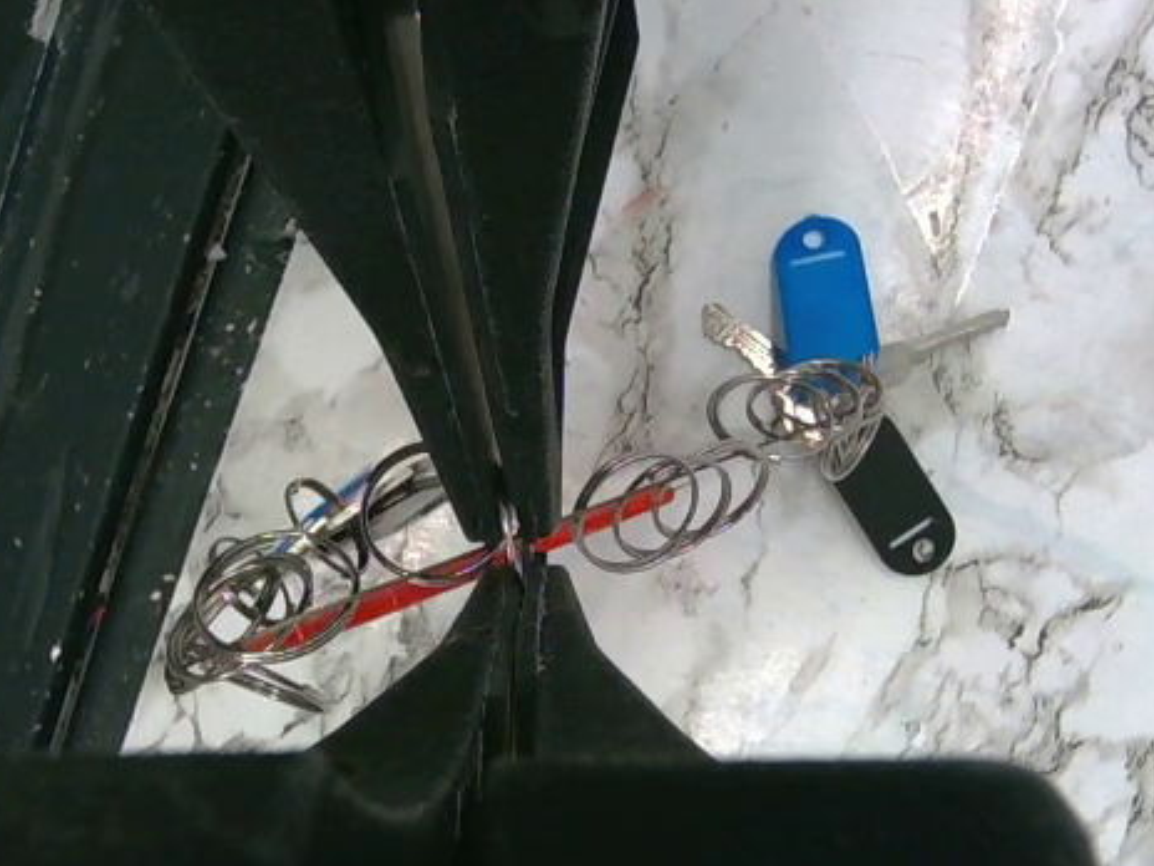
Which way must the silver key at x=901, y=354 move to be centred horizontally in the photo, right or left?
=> left
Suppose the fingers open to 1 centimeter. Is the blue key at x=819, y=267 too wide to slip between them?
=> yes
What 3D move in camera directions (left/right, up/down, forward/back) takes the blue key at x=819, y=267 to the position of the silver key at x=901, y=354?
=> right 2.4 centimeters, down 2.1 centimeters, forward 1.0 centimeters
